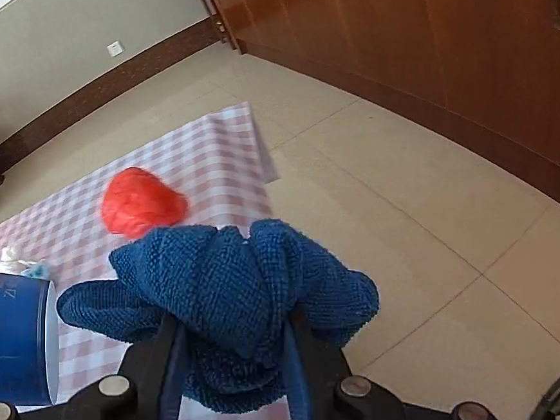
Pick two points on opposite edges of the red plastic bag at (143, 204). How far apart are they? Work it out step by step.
Actual size ~ 5.6 cm
Endpoints: (122, 234), (160, 181)
Size in the image = sqrt((160 - 122)**2 + (234 - 181)**2) = 65 px
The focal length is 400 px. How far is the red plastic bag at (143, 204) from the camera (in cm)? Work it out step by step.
Distance from the camera = focal length * actual size / size in the image = 400 * 5.6 / 65 = 34.5 cm
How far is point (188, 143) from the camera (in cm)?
47.2
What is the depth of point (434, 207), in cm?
82.2
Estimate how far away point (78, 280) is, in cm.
36.1
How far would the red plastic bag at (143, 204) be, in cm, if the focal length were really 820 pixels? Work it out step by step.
Distance from the camera = focal length * actual size / size in the image = 820 * 5.6 / 65 = 70.6 cm
